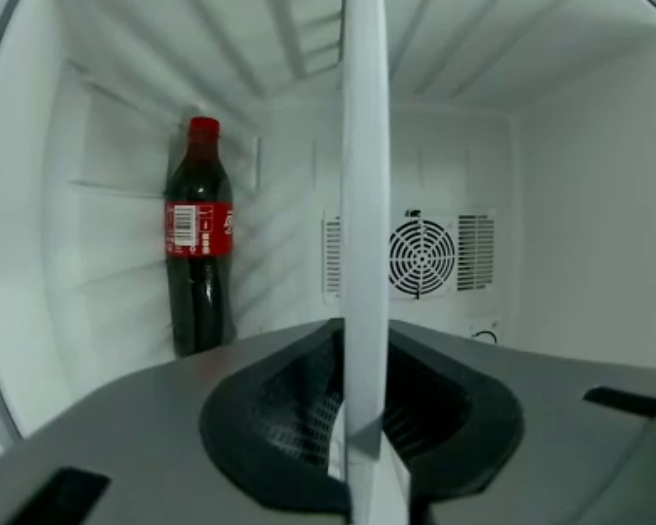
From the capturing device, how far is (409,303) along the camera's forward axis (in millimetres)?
268

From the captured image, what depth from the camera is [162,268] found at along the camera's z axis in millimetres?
211

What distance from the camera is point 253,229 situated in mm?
255

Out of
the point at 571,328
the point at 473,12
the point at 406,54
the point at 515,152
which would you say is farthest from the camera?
the point at 515,152

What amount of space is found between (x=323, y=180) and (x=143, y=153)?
163mm

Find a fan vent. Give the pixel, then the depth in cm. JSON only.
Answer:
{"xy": [416, 256], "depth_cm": 25.2}

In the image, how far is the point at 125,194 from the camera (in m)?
0.158

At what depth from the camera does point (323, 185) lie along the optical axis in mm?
245

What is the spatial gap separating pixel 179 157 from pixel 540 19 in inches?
11.91

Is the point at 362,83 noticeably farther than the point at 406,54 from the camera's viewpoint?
No

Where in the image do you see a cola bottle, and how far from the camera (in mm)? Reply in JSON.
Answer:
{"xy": [199, 236], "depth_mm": 201}

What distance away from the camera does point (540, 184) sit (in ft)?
0.670

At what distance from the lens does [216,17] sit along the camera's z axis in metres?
0.104

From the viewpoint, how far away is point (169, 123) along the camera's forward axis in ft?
0.613

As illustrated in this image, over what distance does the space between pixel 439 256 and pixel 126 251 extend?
0.918 ft

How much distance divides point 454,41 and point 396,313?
0.838 ft

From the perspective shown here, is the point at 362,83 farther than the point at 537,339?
No

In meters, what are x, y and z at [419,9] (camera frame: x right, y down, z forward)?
(0.051, -0.143, 0.094)

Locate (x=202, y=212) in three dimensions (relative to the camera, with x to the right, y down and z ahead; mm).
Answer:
(-105, -38, 199)

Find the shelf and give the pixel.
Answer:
(360, 110)
